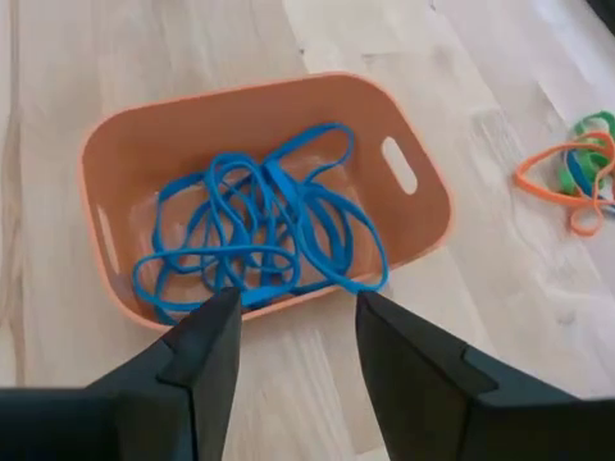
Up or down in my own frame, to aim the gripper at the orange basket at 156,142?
Up.

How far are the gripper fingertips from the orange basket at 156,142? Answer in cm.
13.1 cm.

